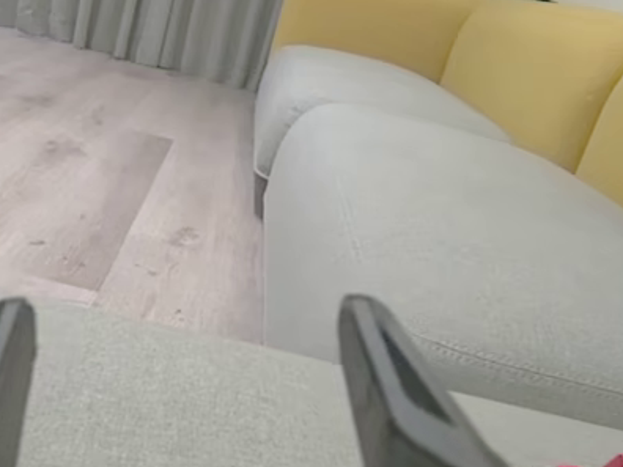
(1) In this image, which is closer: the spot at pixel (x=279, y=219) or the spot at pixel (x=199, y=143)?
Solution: spot at pixel (x=279, y=219)
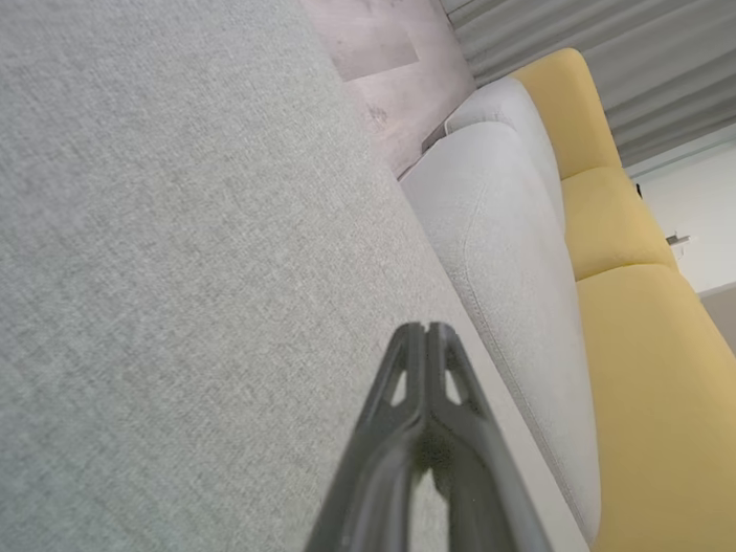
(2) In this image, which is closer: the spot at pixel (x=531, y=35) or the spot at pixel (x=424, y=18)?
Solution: spot at pixel (x=424, y=18)
